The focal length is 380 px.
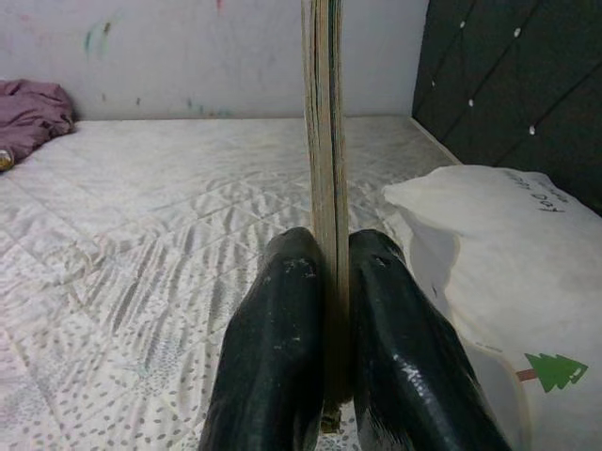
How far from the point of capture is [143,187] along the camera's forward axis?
932 millimetres

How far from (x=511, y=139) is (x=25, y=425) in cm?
98.0

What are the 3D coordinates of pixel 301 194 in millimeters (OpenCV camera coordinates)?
(-3, -69, 903)

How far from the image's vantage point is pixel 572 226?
496 millimetres

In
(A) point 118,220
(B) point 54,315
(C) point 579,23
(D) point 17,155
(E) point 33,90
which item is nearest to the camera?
(B) point 54,315

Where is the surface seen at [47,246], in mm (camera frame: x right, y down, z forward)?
(-491, 44, 729)

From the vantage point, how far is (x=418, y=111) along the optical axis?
135.3 centimetres

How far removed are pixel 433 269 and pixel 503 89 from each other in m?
0.558

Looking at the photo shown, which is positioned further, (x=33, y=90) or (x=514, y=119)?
(x=33, y=90)

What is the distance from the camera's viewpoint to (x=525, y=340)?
15.44 inches

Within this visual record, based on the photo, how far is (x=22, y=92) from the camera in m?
1.272

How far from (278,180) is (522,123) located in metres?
0.563

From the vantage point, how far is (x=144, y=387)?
0.474 meters

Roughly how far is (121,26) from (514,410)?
145.6cm

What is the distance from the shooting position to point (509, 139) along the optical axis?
85.1 cm

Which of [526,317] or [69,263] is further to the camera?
[69,263]

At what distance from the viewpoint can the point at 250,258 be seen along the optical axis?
69.7 centimetres

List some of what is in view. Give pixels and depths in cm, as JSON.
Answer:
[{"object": "book", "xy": [323, 142], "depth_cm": 7.6}]
